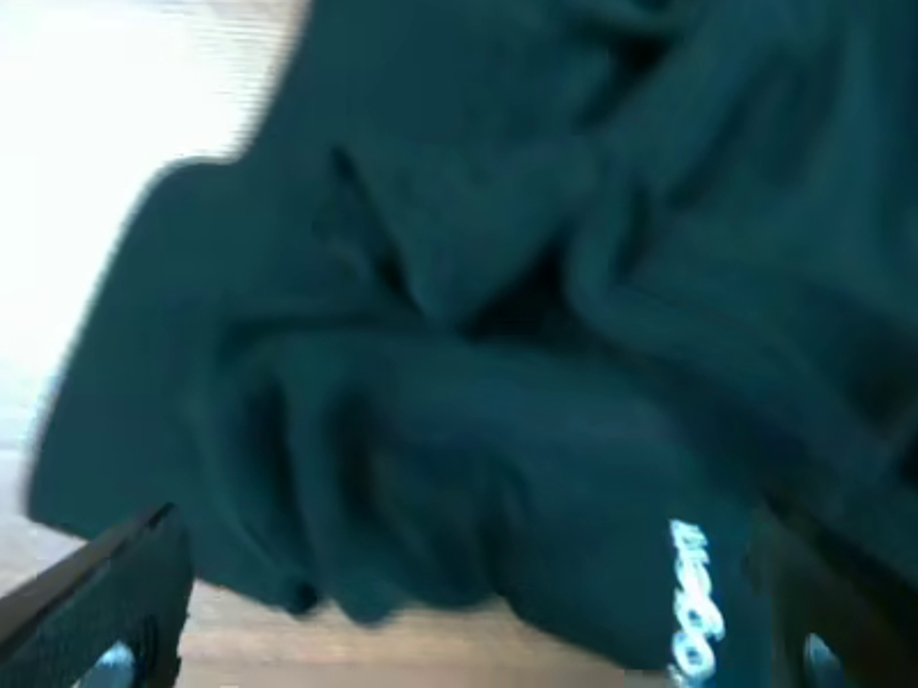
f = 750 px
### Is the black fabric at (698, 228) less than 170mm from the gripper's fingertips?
yes

